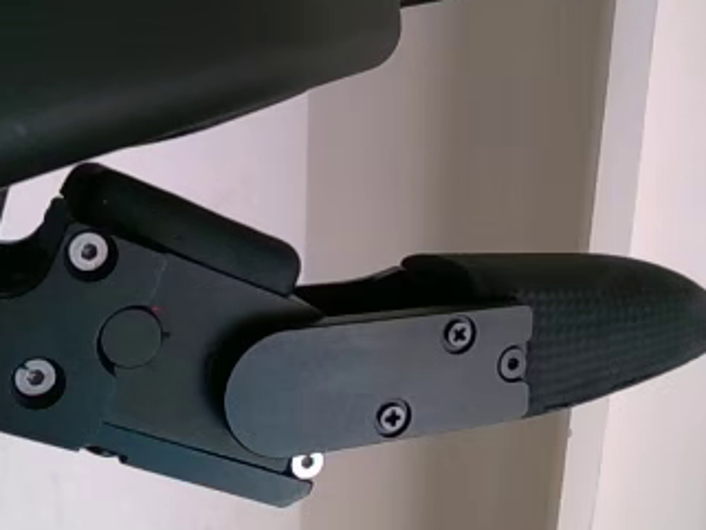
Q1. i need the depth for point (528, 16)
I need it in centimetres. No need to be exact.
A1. Estimated at 54cm.

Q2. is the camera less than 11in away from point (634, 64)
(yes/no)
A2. No

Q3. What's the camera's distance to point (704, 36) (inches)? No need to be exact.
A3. 22in from the camera.

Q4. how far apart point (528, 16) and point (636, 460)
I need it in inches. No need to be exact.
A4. I get 13in.

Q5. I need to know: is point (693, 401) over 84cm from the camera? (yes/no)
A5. No

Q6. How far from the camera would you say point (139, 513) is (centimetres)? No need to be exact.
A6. Looks like 38cm.

